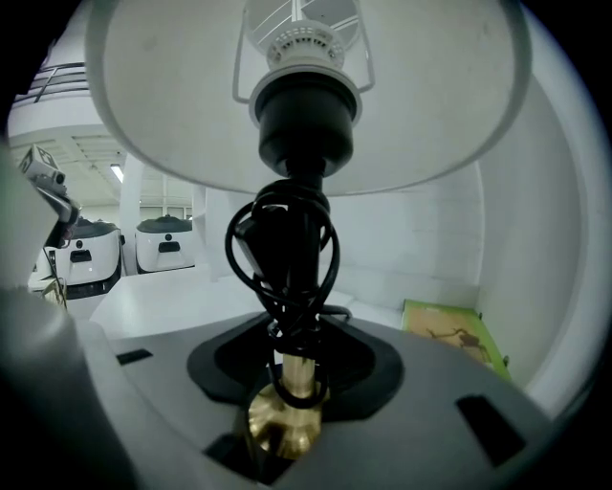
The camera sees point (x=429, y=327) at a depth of 6.7 inches.
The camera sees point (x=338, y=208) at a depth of 15.4 inches.
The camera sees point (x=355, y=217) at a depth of 14.3 inches.
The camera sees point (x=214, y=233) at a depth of 17.5 inches.
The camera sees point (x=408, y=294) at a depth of 10.8 inches.
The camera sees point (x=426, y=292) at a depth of 9.8 inches.
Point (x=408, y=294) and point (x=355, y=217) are 8.9 inches apart.
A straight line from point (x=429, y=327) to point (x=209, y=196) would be 25.5 inches long.
